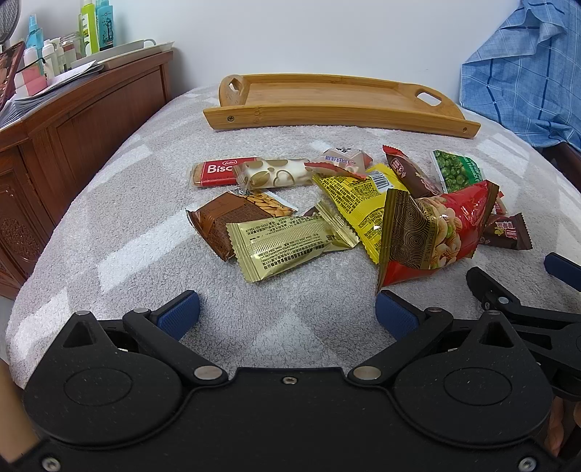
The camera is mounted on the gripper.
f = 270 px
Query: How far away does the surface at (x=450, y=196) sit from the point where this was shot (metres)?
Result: 0.138 metres
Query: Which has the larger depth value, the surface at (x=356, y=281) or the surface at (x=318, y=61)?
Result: the surface at (x=318, y=61)
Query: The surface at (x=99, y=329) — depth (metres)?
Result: 0.071 metres
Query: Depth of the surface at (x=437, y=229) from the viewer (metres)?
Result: 0.125 metres
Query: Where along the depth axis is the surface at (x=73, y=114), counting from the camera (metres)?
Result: 0.251 metres
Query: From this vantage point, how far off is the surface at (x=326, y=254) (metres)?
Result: 0.170 metres
